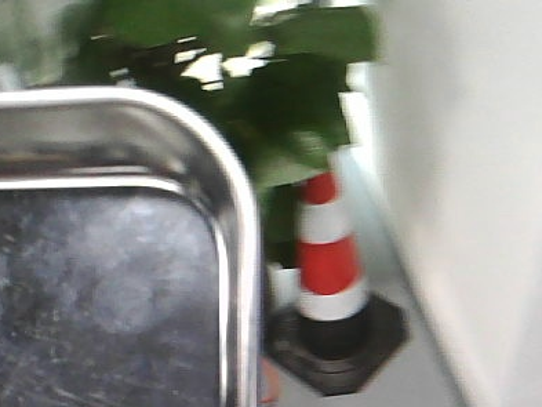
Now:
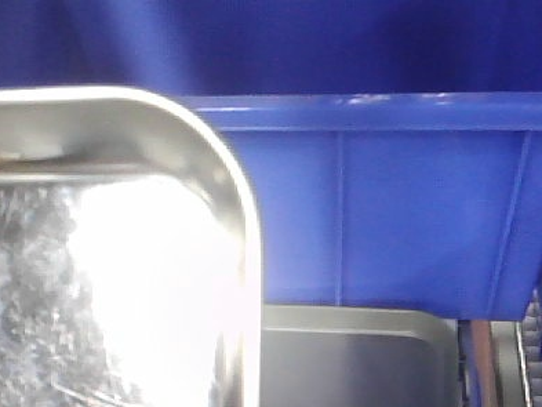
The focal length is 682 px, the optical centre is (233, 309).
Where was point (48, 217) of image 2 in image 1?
[47, 220]
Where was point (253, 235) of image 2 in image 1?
[250, 238]
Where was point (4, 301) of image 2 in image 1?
[4, 304]
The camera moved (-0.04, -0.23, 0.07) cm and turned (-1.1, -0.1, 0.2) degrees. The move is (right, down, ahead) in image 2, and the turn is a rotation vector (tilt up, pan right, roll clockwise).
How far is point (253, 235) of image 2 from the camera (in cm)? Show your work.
Same point in image 1: (250, 238)
Lens distortion: small
Corrected for the turn = (250, 238) rotated by (1.1, 0.1, -0.2) degrees = (251, 225)
Parallax in y = 225 − 235 = -10 px
Pixels from centre = 225 − 309 = -84 px
Depth = (focal length × move down − pixels from centre × move ahead) / parallax = (682 × (-0.23) − (-84) × 0.07) / (-10) = (-156.86 − (-5.88)) / (-10) = -150.98 / (-10) = 15.1 cm
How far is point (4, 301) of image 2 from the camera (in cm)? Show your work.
Same point in image 1: (4, 304)
Lens distortion: small
Corrected for the turn = (4, 304) rotated by (1.1, 0.1, -0.2) degrees = (5, 292)
Parallax in y = 292 − 301 = -9 px, too small to triangulate
Estimated depth ≈ 17.2 cm
